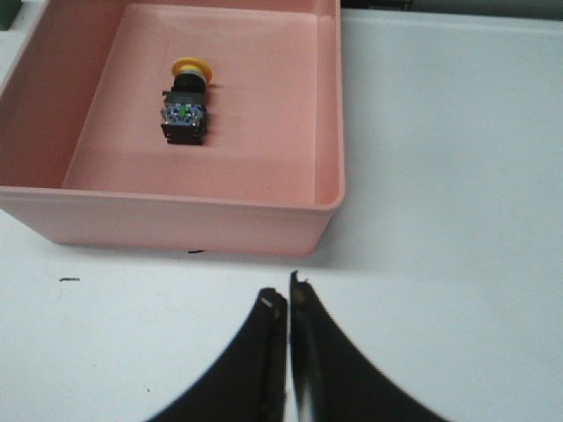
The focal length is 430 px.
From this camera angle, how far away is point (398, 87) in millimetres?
450

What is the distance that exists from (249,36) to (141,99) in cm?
13.9

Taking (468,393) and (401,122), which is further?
(401,122)

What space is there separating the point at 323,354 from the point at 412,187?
1.094ft

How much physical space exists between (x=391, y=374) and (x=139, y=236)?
20.8 cm

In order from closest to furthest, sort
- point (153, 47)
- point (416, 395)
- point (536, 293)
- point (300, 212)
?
point (300, 212) < point (416, 395) < point (536, 293) < point (153, 47)

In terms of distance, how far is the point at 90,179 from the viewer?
0.38 meters

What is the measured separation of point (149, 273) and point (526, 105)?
15.63 inches

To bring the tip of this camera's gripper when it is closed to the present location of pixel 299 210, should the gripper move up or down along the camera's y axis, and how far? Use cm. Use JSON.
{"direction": "up", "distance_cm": 2.6}

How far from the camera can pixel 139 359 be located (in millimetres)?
311

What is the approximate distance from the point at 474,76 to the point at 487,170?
4.77 inches

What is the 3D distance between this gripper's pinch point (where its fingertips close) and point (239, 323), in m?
0.22

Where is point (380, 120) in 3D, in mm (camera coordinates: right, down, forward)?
(100, -79, 427)

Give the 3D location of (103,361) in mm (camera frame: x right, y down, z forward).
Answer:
(-125, 114, 310)

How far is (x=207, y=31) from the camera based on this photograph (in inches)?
18.81

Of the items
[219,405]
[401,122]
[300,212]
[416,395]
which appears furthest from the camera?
[401,122]

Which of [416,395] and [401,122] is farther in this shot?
[401,122]

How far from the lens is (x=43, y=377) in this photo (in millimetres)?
304

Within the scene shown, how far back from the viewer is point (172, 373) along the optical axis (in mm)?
308

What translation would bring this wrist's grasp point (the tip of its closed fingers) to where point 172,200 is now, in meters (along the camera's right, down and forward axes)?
(-0.067, -0.032, 0.144)

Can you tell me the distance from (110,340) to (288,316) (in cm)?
26.0

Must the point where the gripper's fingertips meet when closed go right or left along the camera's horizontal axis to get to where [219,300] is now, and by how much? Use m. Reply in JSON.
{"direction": "left", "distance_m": 0.049}

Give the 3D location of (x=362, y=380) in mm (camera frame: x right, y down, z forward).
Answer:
(14, 29, 70)

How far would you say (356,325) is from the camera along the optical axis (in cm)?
32.7

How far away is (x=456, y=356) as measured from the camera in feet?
1.04

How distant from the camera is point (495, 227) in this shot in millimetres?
372

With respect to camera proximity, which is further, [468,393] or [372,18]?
[372,18]
